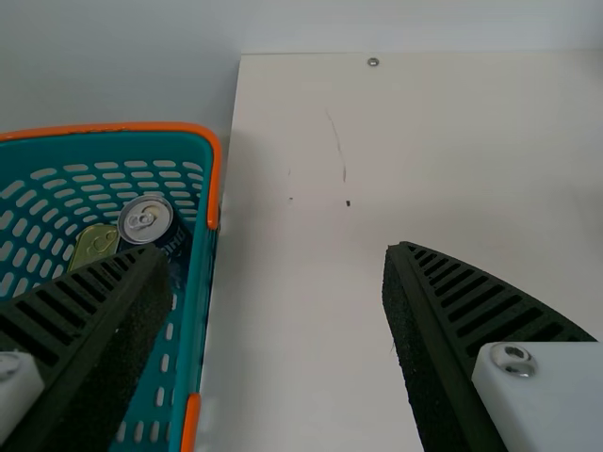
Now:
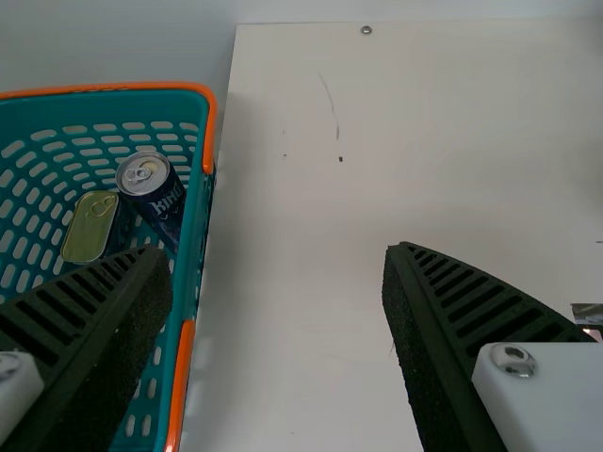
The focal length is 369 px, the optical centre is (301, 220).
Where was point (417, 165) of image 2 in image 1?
[426, 210]
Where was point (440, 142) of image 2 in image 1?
[449, 185]
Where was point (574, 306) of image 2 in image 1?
hidden
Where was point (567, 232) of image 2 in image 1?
[581, 284]
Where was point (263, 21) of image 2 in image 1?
[267, 51]
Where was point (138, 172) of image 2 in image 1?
[141, 218]
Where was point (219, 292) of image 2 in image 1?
[224, 347]
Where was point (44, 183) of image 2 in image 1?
[45, 219]
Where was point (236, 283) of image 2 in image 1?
[242, 338]
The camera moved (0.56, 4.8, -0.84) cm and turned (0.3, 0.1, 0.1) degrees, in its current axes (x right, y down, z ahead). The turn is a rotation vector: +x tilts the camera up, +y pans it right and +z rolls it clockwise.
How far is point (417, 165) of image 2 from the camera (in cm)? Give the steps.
Match in image 1: (426, 210)
Lens distortion: small
With the camera's turn undone = (426, 210) rotated by (-0.3, -0.1, -0.1) degrees = (425, 212)
Disparity in y = 212 - 165 = 47 px
Pixels from centre = 212 - 220 = -8 px
Depth = (focal length * move down - pixels from centre * move ahead) / disparity = (369 * 4.8 - (-8) * (-0.84)) / 47 = (1771.2 - 6.72) / 47 = 1764.48 / 47 = 37.5 cm
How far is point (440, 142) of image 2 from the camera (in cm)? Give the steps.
Match in image 1: (449, 185)
Lens distortion: small
With the camera's turn undone = (449, 185) rotated by (-0.3, -0.1, -0.1) degrees = (448, 187)
Disparity in y = 187 - 142 = 45 px
Pixels from centre = 187 - 220 = -33 px
Depth = (focal length * move down - pixels from centre * move ahead) / disparity = (369 * 4.8 - (-33) * (-0.84)) / 45 = (1771.2 - 27.72) / 45 = 1743.48 / 45 = 38.7 cm
